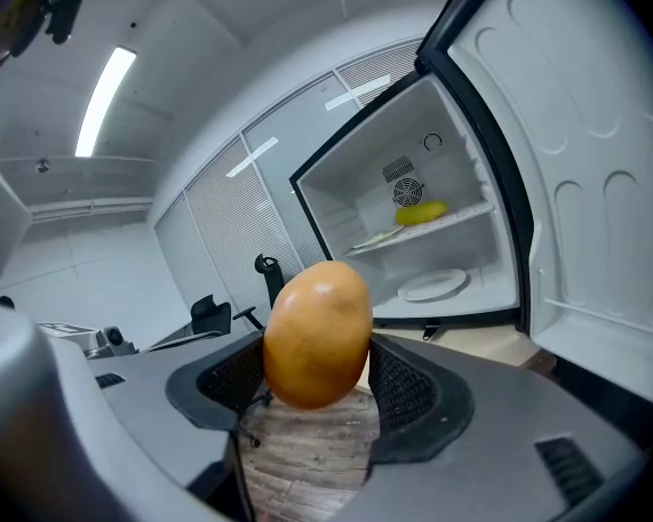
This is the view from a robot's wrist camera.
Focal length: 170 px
* **depth of the surface at (198, 206) (metres):** 1.74
* **the surface at (277, 272) range from camera (metres):** 1.32
* **camera proximity the surface at (225, 150) vs the surface at (372, 120):** surface at (372, 120)
* **dist the surface at (198, 206) to the surface at (224, 239) (metres):** 0.60
* **lens-to-surface at (227, 104) distance (metres):** 1.35
* **depth of the surface at (224, 239) (metres):** 1.75
* **the surface at (261, 95) depth (from camera) (metres):** 1.26
